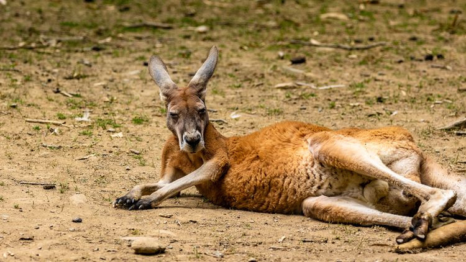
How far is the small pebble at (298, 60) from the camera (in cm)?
2184.4
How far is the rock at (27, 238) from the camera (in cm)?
978.1
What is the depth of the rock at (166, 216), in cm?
1140.6
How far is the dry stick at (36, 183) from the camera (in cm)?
1247.7
